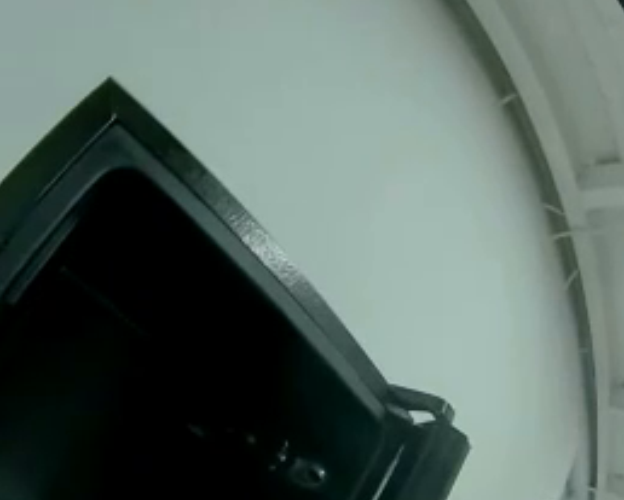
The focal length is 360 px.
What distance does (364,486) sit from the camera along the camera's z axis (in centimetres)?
28.4

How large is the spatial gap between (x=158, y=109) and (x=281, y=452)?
570mm

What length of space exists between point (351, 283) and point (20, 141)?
2.244 feet

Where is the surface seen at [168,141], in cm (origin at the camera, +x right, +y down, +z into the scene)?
(-7.6, -6.4, 20.0)

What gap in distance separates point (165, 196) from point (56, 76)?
49.1cm

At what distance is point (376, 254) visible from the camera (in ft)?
2.990

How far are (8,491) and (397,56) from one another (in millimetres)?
1391

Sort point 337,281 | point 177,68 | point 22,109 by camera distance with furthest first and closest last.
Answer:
point 337,281 → point 177,68 → point 22,109

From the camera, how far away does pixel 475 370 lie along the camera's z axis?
122.1 centimetres

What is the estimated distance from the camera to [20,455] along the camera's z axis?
303 millimetres

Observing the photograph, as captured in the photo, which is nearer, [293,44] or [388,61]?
[293,44]

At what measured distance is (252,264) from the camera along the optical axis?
0.749 feet

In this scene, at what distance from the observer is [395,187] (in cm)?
100.5

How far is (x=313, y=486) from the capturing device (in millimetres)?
290

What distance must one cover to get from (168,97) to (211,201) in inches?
19.73

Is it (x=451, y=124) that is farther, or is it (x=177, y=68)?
(x=451, y=124)

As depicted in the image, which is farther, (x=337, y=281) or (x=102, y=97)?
(x=337, y=281)

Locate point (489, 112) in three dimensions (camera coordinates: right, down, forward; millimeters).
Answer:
(735, -583, 1582)

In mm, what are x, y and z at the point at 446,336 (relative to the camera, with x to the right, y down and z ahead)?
(404, 237, 1098)

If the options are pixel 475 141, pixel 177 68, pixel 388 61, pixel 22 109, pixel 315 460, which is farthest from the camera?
pixel 475 141

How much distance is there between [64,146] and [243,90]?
620 mm

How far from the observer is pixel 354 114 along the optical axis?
3.097ft

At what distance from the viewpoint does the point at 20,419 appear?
31.5cm
